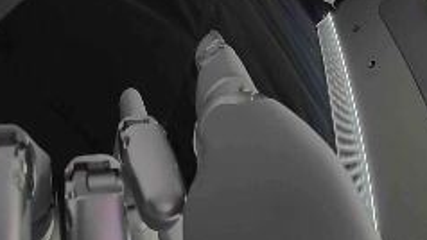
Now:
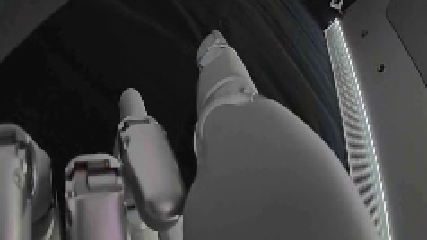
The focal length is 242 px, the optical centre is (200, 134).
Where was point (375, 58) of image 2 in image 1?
[367, 53]
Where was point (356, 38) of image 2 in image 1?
[348, 33]
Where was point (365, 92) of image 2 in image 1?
[355, 86]
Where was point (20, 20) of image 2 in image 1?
out of view
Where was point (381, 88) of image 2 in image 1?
[371, 84]
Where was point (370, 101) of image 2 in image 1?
[360, 95]
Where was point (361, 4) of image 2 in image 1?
out of view
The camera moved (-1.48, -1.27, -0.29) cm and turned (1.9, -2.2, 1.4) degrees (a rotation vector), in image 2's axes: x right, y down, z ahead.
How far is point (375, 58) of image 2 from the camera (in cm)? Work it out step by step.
Same point in image 1: (367, 53)
Lens distortion: too large to triangulate
Estimated depth ≈ 197.4 cm
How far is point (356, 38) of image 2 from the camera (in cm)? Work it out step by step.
Same point in image 1: (348, 33)
Lens distortion: too large to triangulate
Estimated depth ≈ 233.1 cm
